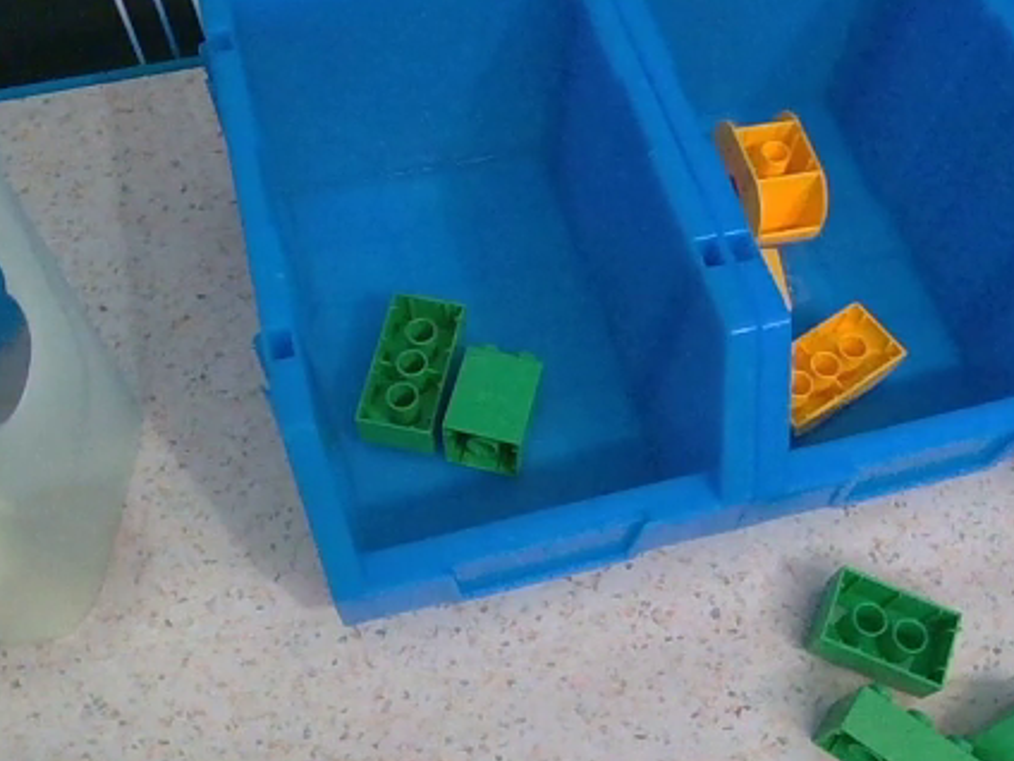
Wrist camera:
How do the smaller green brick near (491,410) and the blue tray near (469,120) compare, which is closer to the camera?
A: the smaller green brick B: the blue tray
A
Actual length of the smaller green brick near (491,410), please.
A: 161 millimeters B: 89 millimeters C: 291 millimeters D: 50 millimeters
D
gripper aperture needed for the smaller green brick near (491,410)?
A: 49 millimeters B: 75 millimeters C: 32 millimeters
C
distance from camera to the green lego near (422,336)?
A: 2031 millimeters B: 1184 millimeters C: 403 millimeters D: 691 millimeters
C
